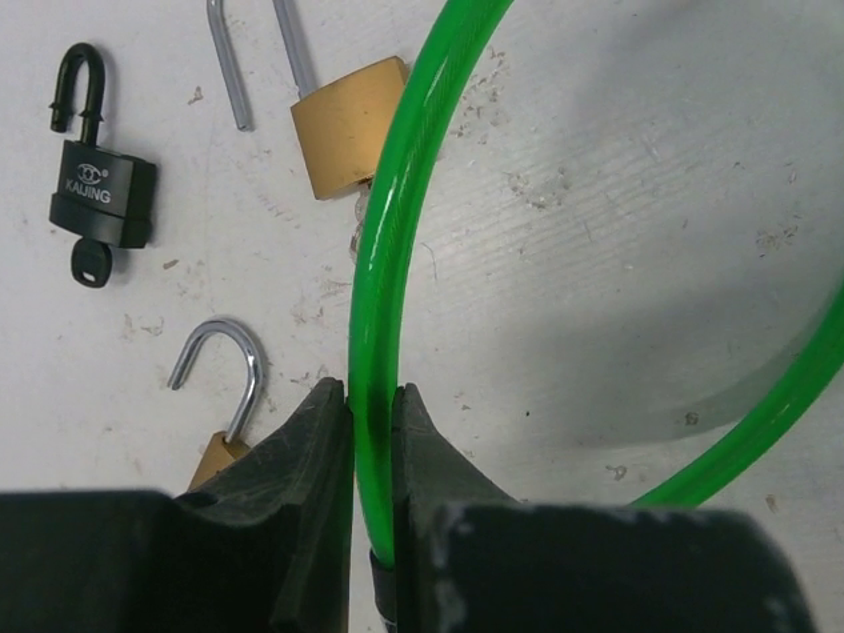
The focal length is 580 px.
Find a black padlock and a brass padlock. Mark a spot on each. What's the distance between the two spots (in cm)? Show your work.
Black padlock: at (106, 180), depth ≈ 30.4 cm
Brass padlock: at (223, 439), depth ≈ 32.1 cm
Gap in the image plane ≈ 15.2 cm
Depth gap = 32.1 − 30.4 = 1.7 cm
Total distance = √(gap in the image plane² + depth gap²) = √(15.2² + 1.7²) = 15.3 cm
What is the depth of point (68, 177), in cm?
31.2
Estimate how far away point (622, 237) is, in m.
0.230
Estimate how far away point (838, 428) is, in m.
0.211
